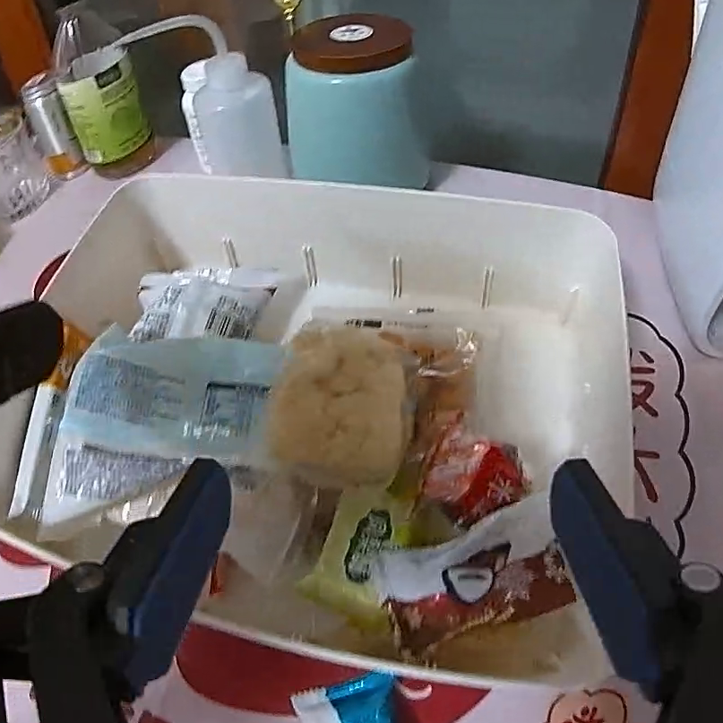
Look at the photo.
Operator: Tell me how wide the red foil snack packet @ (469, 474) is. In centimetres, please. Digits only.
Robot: 4.3
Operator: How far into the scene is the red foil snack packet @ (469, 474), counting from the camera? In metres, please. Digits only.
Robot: 0.226
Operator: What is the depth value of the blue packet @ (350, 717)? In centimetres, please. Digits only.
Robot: 20.0
